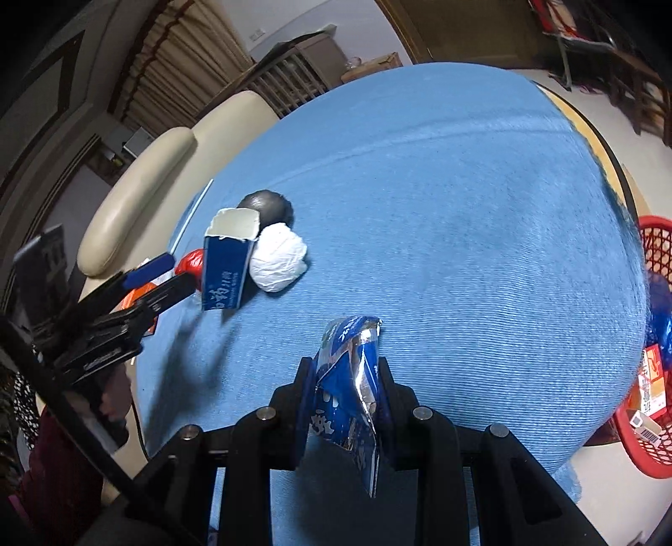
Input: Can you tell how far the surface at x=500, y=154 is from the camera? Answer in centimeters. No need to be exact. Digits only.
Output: 16
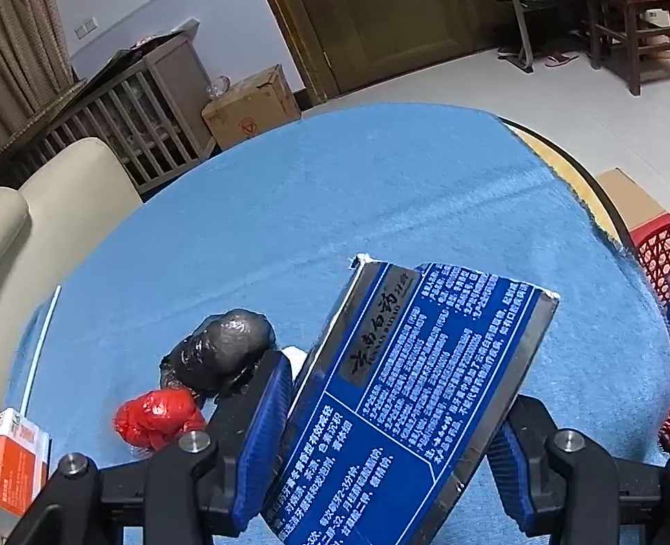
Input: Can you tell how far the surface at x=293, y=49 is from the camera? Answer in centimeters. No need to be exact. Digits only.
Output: 235
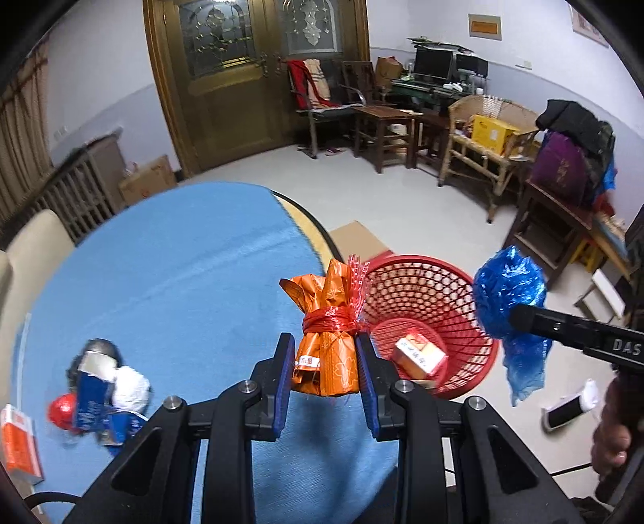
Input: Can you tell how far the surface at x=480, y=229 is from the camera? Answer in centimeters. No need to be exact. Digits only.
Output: 126
